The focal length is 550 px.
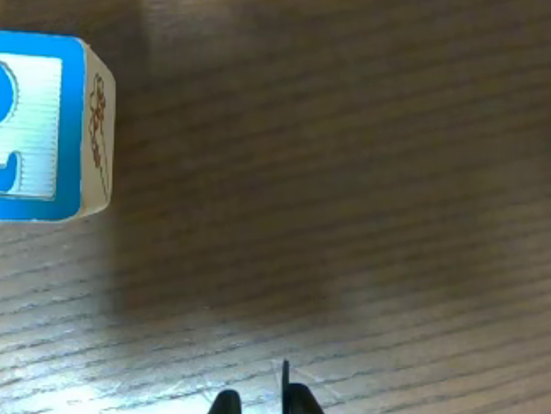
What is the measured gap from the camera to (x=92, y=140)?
9.4cm

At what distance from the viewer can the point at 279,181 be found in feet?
0.40

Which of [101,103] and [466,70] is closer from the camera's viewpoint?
[101,103]

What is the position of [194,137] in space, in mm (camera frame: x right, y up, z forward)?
(-18, 15, 120)

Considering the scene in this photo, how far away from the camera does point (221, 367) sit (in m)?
0.12

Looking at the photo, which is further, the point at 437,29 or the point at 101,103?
the point at 437,29

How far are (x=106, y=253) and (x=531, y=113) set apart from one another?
10.1 cm

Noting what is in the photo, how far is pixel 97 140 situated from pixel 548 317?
0.357ft

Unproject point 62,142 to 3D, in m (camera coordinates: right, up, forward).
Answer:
(-0.034, 0.010, 0.088)

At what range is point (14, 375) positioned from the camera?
0.12 meters

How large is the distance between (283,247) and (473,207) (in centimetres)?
4.5

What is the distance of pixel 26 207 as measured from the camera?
8.7 centimetres

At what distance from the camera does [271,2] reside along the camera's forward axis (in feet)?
0.40

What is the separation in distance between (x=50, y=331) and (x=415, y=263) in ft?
0.27

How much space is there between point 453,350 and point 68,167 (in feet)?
0.31

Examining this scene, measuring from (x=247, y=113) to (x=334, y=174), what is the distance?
0.02 meters

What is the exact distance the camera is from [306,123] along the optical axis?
123 mm

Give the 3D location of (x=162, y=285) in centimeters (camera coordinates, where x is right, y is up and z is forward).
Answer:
(-2.5, -1.7, 12.0)

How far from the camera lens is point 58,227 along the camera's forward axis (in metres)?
0.12

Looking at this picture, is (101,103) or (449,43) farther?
(449,43)

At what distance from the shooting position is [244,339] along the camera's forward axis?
0.12 metres
